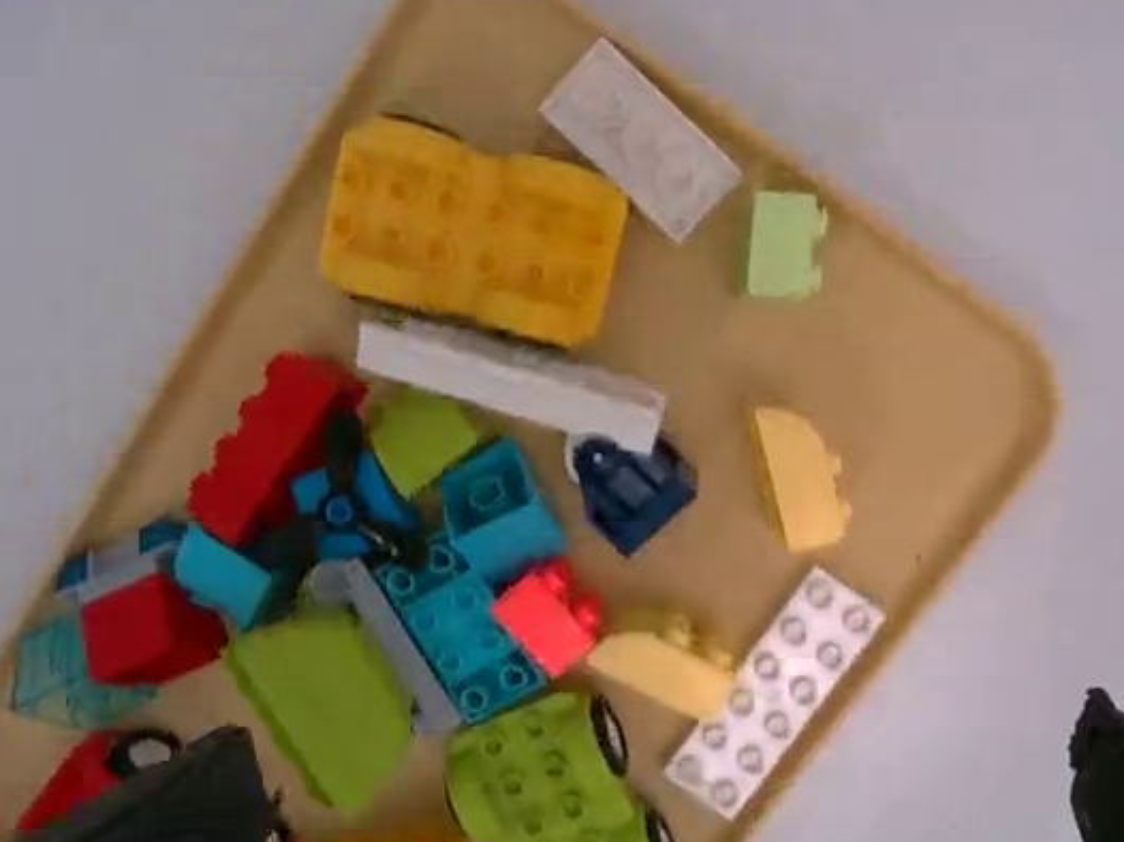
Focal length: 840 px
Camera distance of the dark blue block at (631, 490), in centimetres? I'd estimate 27.2 cm.
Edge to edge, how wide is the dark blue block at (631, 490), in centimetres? Close to 3.7 cm.
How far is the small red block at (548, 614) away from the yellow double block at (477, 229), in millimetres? Just about 130 mm.
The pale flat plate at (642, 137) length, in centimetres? 6.7 cm.
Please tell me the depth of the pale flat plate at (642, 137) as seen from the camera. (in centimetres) About 27.9 cm from the camera.
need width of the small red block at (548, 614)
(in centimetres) roughly 3.4 cm
